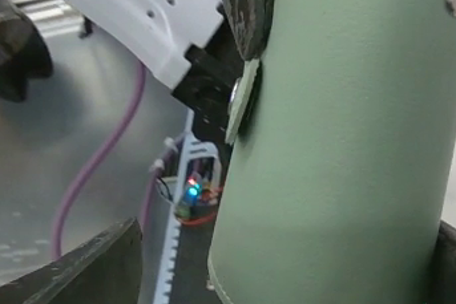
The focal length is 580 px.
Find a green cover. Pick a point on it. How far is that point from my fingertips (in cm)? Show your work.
Where the fingertips would meet: at (277, 230), depth ≈ 15.0 cm
Green cover: at (327, 219), depth ≈ 11.6 cm
Ahead = object depth - fingertip depth = 11.6 - 15.0 = -3.4 cm
Right of the fingertips ≈ 1.0 cm
Down from the fingertips ≈ -0.6 cm
Total distance = √(ahead² + right² + down²) = √((-3.4)² + 1.0² + (-0.6)²) = 3.6 cm
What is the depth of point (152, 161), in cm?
57.1
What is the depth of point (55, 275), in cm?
10.3
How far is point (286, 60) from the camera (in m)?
0.117
